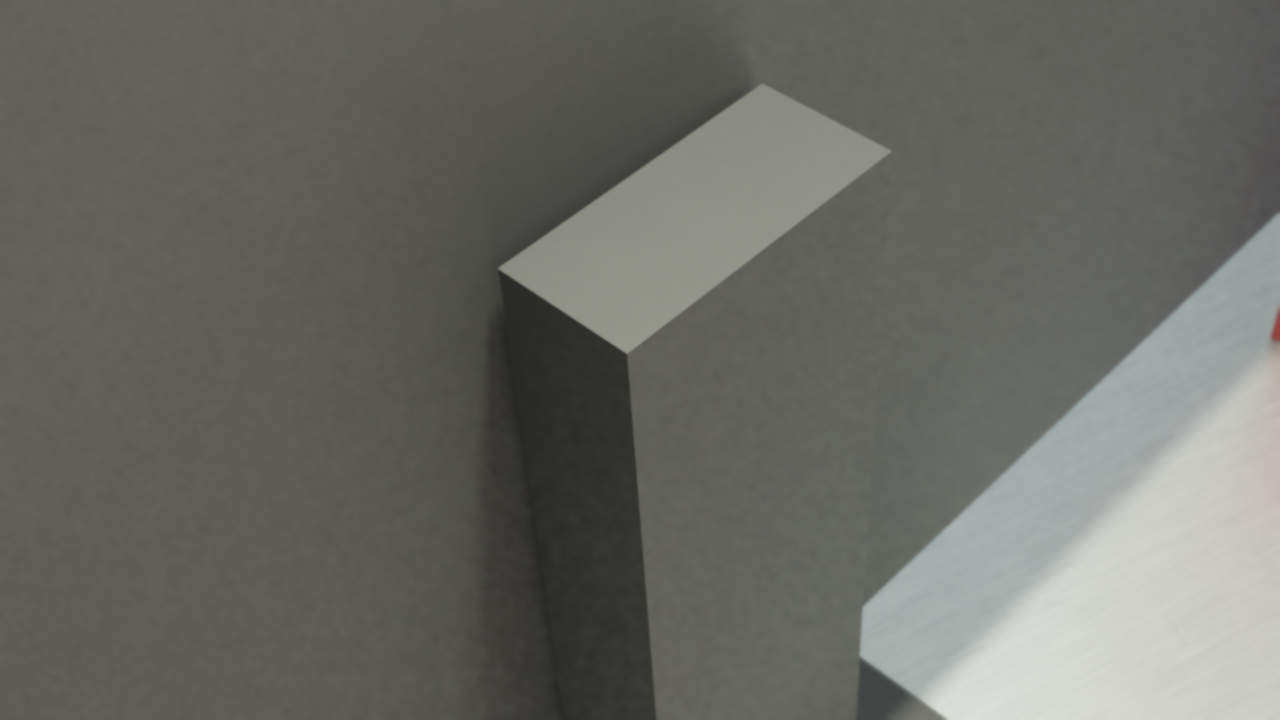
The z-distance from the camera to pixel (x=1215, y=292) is 63.4 centimetres.
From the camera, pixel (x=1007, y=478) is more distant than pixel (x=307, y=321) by 35.4 centimetres.
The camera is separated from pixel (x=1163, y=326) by 62.4 centimetres.
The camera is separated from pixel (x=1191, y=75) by 40.3 centimetres.
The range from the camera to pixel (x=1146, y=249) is 43.6 centimetres.
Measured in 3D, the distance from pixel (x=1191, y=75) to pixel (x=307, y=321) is 25.0 centimetres.
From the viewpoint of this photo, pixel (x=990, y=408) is 41.1 centimetres away.
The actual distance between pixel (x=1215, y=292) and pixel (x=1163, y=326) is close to 2.7 centimetres.
